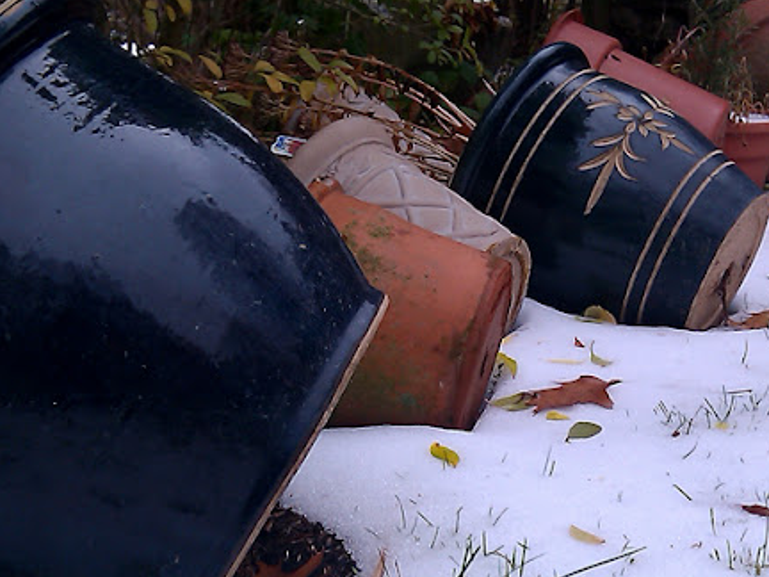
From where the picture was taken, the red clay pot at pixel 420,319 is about 1.6 m away.
